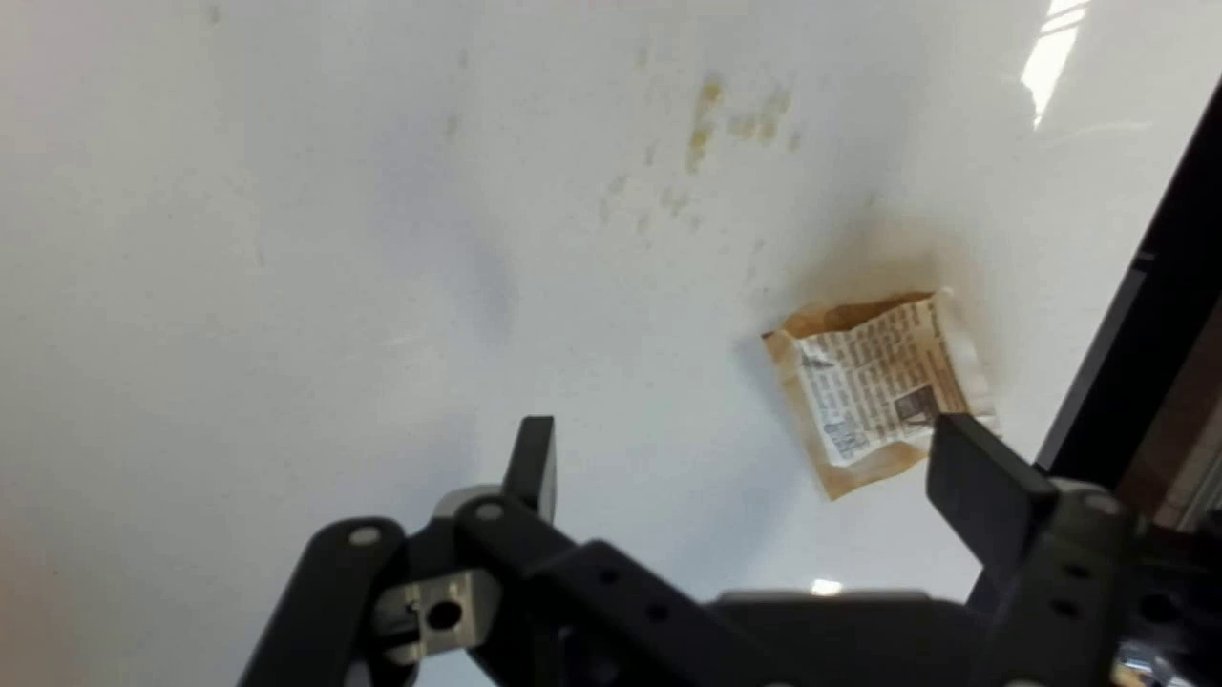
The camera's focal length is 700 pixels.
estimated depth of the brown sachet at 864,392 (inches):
7.1
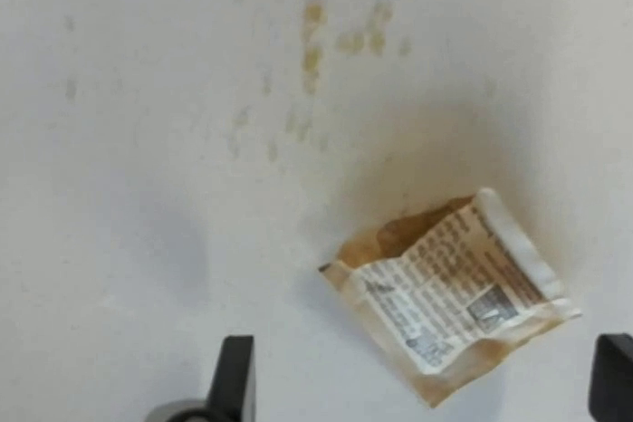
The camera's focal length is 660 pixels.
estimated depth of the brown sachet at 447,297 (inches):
6.6
